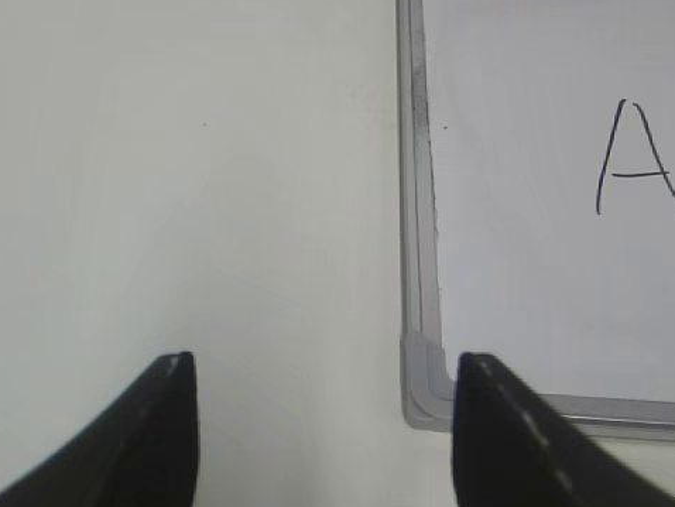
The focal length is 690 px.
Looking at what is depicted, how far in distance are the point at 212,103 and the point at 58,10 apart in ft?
0.572

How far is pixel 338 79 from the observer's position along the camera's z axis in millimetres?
507

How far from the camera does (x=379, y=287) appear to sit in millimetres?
404

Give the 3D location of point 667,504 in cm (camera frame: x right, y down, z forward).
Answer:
(3.5, 2.7, 7.9)

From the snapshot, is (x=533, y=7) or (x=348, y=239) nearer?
(x=348, y=239)

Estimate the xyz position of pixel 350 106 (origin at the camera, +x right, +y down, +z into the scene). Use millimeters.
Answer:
(10, -105, 491)

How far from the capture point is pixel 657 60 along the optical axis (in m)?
0.523

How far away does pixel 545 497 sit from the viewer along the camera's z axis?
8.1 centimetres

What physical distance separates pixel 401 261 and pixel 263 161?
118 mm

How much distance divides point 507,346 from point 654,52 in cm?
28.5

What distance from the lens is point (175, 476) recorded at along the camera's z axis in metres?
0.105

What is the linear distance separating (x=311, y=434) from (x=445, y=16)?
0.355 m

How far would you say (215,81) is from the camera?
503 mm

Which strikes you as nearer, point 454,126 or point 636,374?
point 636,374

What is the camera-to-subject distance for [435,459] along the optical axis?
1.144 feet

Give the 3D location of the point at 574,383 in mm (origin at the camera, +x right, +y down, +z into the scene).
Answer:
(122, 67, 372)

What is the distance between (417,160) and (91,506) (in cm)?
40.3

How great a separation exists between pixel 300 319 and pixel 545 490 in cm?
31.3

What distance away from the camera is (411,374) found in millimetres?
368

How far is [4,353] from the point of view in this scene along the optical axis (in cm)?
37.2

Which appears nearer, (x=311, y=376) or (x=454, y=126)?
(x=311, y=376)
